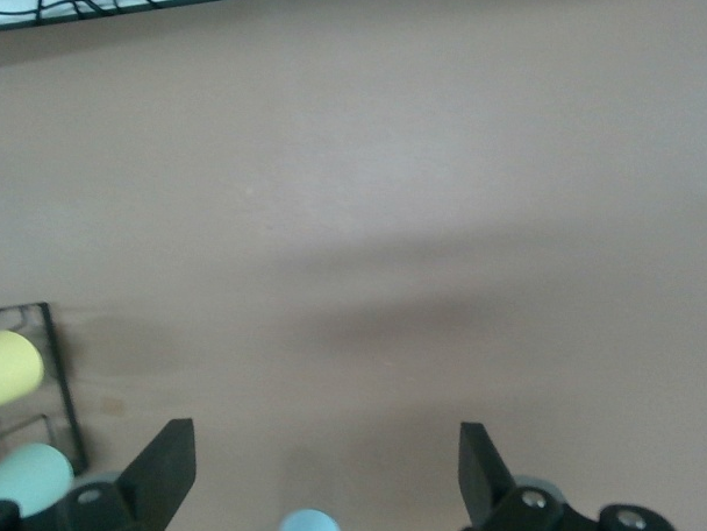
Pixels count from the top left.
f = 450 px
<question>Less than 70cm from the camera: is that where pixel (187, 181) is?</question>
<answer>Yes.</answer>
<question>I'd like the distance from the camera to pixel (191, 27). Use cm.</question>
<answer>50.4cm.</answer>
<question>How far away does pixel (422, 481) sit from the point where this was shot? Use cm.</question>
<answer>55.8cm.</answer>
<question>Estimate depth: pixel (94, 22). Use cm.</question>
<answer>51.0cm.</answer>
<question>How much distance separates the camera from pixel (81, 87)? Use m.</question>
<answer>0.521m.</answer>
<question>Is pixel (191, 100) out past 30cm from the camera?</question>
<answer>Yes.</answer>
